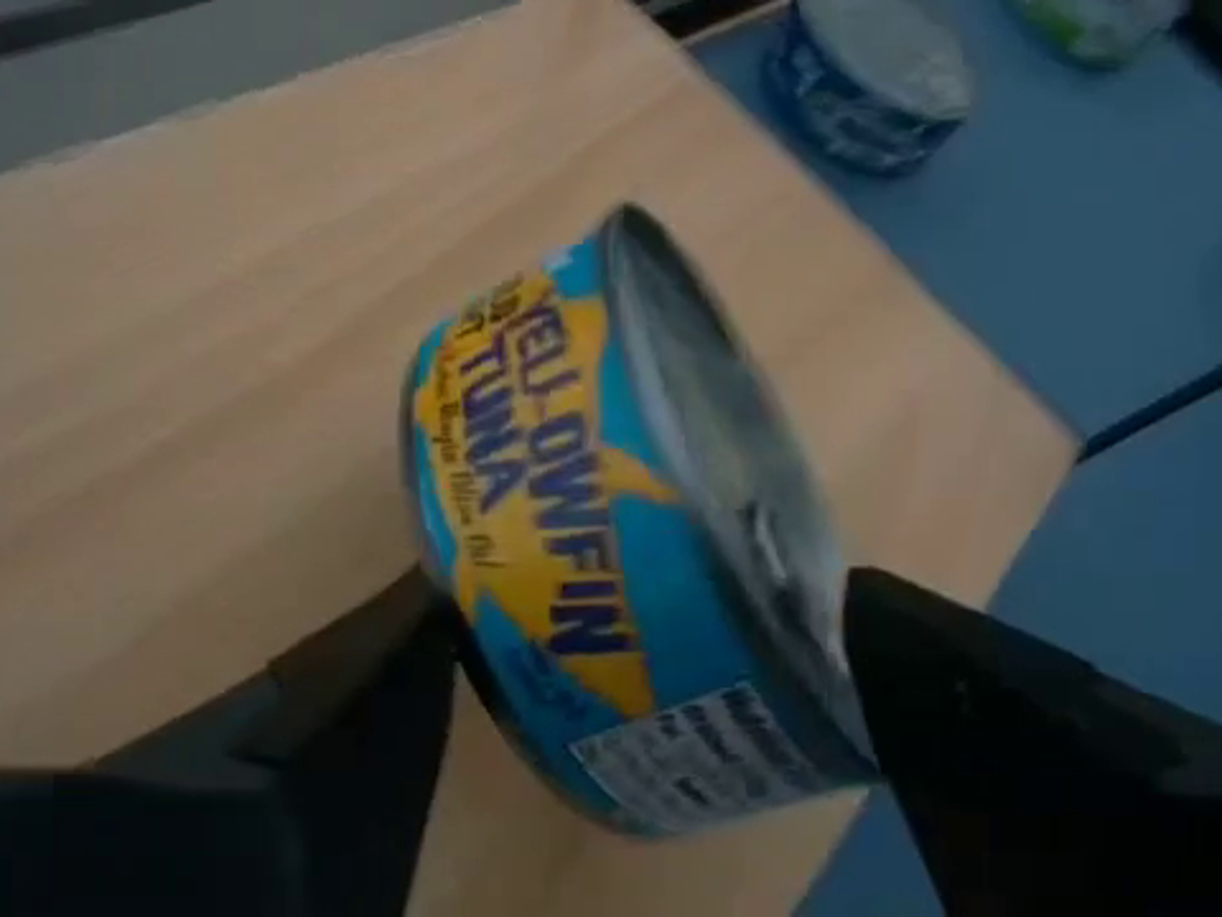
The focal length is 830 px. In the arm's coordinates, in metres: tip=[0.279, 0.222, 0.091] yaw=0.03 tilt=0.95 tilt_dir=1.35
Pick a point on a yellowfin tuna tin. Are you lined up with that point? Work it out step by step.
Yellowfin tuna tin: pixel (622, 520)
Going straight down, the gripper lands at: (664, 609)
Gap right in the image ≈ -0.016 m
Gap up in the image ≈ -0.004 m
Image right, in the arm's axes = (cos(yaw), sin(yaw)) = (cos(0.03), sin(0.03)) = (1.000, 0.030)
Image up, in the arm's axes = (-sin(yaw), cos(yaw)) = (-0.030, 1.000)
Move = gap right × image right + gap up × image up = -0.016 × (1.000, 0.030) + (-0.004) × (-0.030, 1.000) = (-0.016, -0.004) m
New position = tip + move = (0.279, 0.222) + (-0.016, -0.004) = (0.263, 0.218) m
Length of the move = √((-0.016)² + (-0.004)²) = 0.016 m
Lined up (within 0.02 m)? 0.016 < 0.02, so yes
